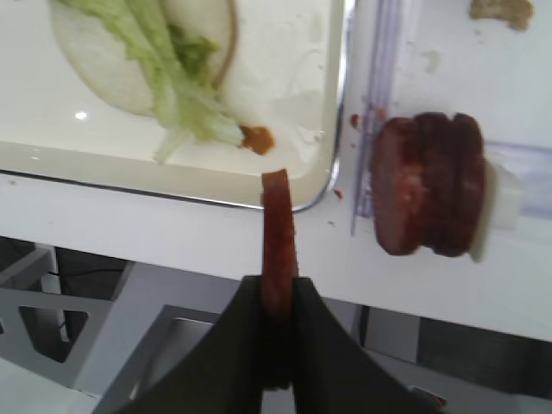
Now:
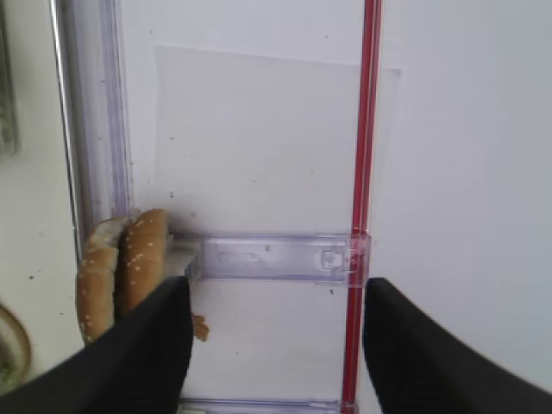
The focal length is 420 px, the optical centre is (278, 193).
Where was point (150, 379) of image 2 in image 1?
on the gripper
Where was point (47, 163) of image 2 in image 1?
out of view
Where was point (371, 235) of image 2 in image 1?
out of view
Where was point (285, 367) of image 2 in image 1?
out of view
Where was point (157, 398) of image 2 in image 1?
on the gripper
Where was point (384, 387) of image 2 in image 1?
on the gripper
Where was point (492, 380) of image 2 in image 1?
on the gripper
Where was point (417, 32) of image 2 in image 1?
out of view
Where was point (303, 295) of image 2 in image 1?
out of view
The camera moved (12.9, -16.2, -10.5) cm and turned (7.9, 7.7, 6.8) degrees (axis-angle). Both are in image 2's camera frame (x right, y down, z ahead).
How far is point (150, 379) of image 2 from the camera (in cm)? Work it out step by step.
Match in image 1: it moves with the camera, so can't triangulate
Estimated depth ≈ 8.8 cm
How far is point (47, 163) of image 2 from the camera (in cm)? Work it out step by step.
Match in image 1: out of view, so can't triangulate
Estimated depth ≈ 28.4 cm
